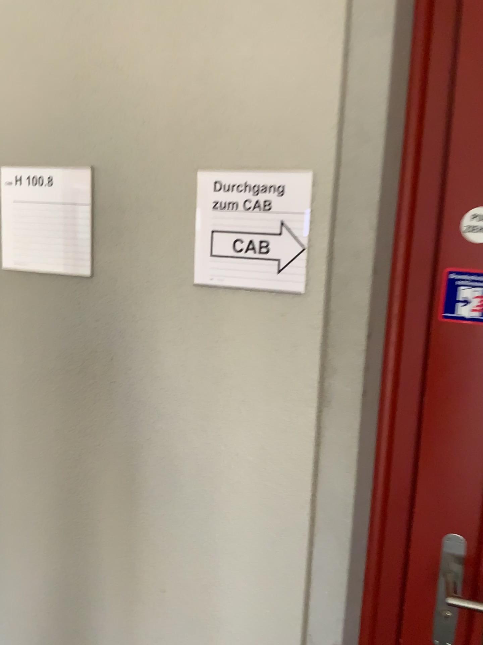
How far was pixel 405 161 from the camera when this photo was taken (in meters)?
0.95

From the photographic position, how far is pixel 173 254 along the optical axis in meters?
1.02

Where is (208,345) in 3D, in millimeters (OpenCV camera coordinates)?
(-60, 56, 1021)

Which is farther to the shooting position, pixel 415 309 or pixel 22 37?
pixel 22 37

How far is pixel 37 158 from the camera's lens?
1.09m

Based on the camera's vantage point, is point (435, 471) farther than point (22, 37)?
No

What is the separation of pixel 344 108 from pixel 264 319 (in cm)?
38

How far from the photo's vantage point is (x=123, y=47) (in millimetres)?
997

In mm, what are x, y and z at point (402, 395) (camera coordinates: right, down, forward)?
(301, 149, 1003)

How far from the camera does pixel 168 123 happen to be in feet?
3.24

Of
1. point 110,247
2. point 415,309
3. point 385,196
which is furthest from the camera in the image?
point 110,247

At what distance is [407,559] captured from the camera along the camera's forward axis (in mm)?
1016

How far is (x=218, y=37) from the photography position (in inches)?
36.9

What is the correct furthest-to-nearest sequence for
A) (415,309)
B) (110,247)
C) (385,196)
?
(110,247)
(415,309)
(385,196)

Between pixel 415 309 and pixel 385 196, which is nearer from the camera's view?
pixel 385 196

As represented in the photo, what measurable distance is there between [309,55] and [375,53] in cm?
12

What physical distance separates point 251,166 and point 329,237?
187 mm

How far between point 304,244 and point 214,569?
665mm

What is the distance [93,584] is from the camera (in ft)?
3.85

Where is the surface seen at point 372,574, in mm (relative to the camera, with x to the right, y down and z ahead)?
(259, 508, 1058)

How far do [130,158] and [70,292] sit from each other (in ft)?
0.97

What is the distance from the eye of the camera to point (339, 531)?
37.0 inches

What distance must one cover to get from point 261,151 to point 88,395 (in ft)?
1.96
